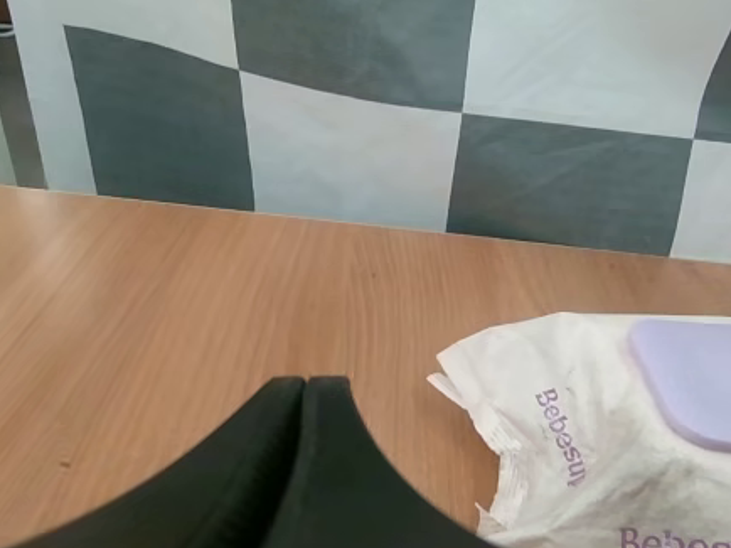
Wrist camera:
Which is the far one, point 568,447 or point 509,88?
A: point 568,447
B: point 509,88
B
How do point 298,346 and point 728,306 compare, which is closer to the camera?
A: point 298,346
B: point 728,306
A
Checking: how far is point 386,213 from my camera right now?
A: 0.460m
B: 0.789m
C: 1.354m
A
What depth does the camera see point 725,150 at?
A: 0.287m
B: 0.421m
B
